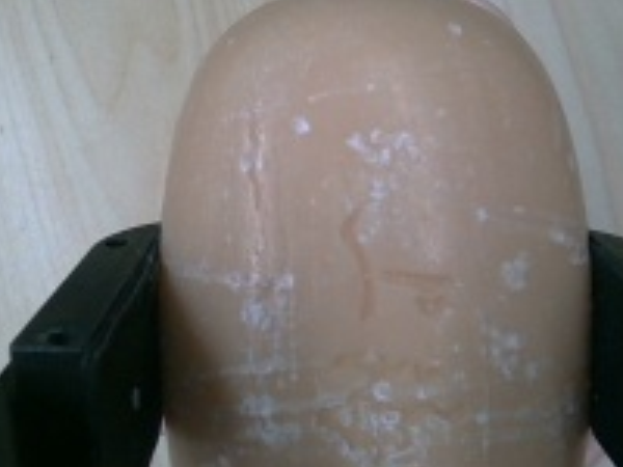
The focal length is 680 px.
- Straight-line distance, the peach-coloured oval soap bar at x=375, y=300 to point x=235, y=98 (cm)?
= 2.8
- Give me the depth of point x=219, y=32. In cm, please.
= 20.2
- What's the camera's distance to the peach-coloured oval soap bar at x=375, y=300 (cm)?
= 7.2
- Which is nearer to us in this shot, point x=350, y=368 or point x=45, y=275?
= point x=350, y=368
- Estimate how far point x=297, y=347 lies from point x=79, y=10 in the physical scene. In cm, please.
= 16.8
